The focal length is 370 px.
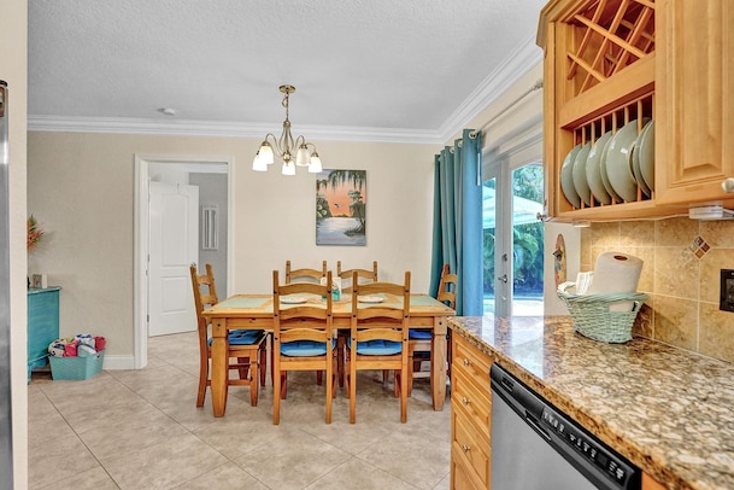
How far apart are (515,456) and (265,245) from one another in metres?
3.17

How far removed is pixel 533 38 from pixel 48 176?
14.1 feet

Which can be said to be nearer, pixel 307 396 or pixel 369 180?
pixel 307 396

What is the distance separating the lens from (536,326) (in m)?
1.59

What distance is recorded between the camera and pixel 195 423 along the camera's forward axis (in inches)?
99.3

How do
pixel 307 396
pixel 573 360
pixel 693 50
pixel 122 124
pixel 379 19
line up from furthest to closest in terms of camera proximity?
pixel 122 124 → pixel 307 396 → pixel 379 19 → pixel 573 360 → pixel 693 50

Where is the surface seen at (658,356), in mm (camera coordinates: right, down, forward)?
(928, 355, 1200)

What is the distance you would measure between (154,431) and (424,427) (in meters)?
1.77

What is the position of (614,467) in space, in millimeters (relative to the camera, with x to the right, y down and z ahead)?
(485, 437, 738)

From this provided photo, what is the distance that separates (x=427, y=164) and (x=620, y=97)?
288 cm

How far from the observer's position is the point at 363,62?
2.44 m

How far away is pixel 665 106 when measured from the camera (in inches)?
37.6

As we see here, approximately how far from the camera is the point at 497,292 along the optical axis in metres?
3.13

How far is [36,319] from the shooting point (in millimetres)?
3271

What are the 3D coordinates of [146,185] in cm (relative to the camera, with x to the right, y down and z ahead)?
(-222, -60, 374)

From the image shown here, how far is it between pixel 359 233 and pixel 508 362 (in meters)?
2.83

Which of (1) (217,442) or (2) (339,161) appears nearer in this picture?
(1) (217,442)

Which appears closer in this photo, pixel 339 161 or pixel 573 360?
pixel 573 360

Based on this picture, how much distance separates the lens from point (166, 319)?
16.5 feet

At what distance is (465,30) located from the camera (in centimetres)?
208

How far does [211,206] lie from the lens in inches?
225

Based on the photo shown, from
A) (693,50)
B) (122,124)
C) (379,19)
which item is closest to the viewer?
(693,50)

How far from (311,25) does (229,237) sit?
7.65 feet
